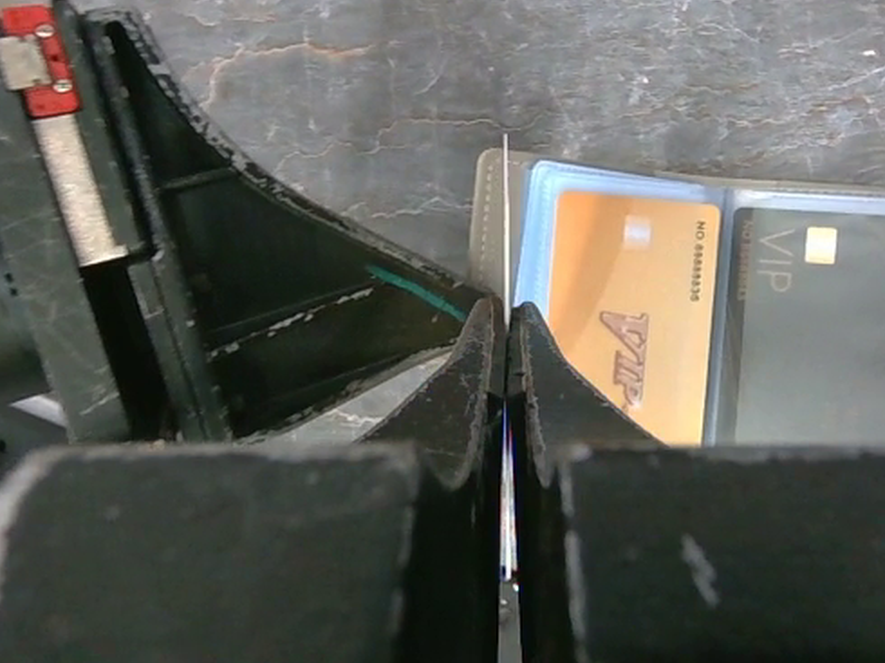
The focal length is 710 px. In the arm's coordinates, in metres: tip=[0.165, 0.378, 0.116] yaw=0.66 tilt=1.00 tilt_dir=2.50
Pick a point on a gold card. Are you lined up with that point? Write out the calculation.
Gold card: pixel (634, 261)
Going straight down, the gripper lands at: (605, 307)
Error right in the picture ~ 0.009 m
Error up in the picture ~ 0.015 m
Picture right, in the arm's axes = (cos(yaw), sin(yaw)) = (cos(0.66), sin(0.66)) = (0.790, 0.613)
Picture up, in the arm's axes = (-sin(yaw), cos(yaw)) = (-0.613, 0.790)
Move = error right * picture right + error up * picture up = 0.009 * (0.790, 0.613) + 0.015 * (-0.613, 0.790) = (-0.002, 0.017) m
New position = tip + move = (0.165, 0.378) + (-0.002, 0.017) = (0.163, 0.395) m
Length of the move = sqrt((-0.002)**2 + 0.017**2) = 0.017 m
Lined up (within 0.02 m)? 0.017 < 0.02, so yes
